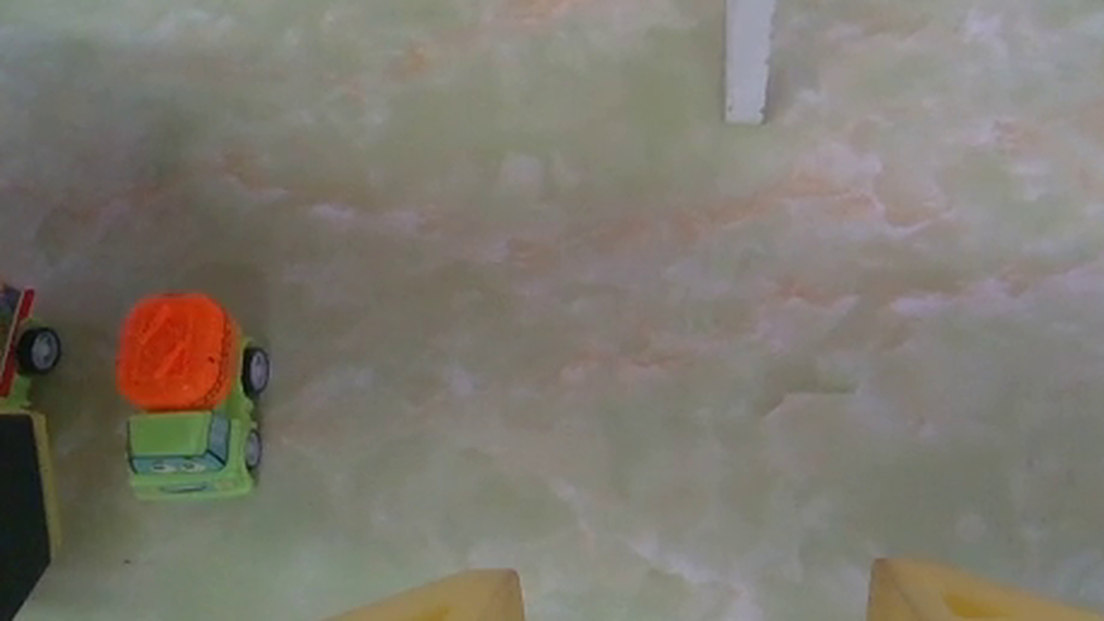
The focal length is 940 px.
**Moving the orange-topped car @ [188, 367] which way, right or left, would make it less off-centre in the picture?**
right

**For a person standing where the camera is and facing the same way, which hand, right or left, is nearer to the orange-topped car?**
left

